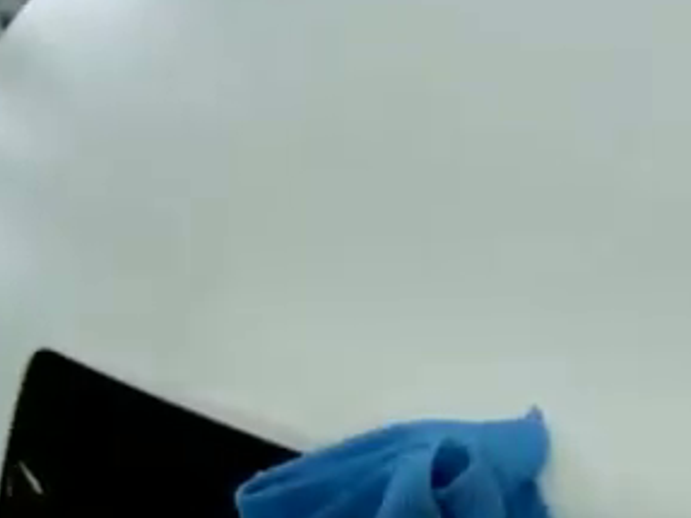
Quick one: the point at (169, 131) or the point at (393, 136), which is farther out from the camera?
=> Ranking the point at (393, 136) and the point at (169, 131) by depth, the farther comes out as the point at (169, 131).
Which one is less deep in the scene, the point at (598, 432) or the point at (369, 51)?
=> Looking at the point at (598, 432) and the point at (369, 51), the camera sits closer to the point at (598, 432).
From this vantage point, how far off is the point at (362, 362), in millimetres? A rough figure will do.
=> The point at (362, 362) is at a depth of 152 millimetres.
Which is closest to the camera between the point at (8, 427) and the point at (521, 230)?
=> Weighing the point at (8, 427) against the point at (521, 230) for camera distance, the nearer is the point at (521, 230).
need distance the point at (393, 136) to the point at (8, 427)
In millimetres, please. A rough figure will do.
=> The estimated distance from the point at (8, 427) to the point at (393, 136) is 231 millimetres.
